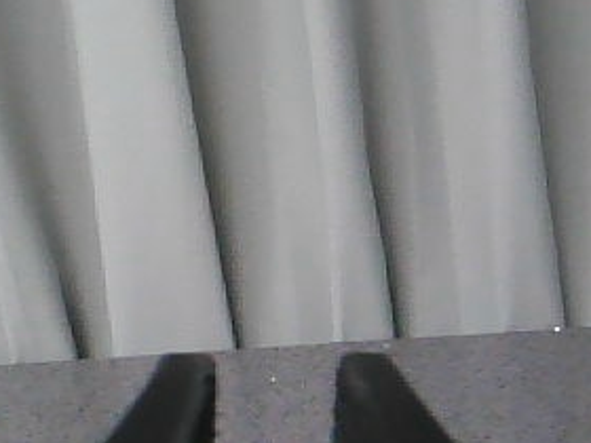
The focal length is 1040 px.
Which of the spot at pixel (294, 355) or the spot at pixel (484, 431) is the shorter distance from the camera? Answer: the spot at pixel (484, 431)
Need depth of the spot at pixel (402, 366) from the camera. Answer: 785 mm
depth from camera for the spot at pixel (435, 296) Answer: 825 mm
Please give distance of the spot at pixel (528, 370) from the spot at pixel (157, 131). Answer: 319 mm
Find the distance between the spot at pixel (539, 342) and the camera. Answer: 795 mm
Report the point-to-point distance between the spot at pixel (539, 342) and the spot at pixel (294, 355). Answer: 186 mm
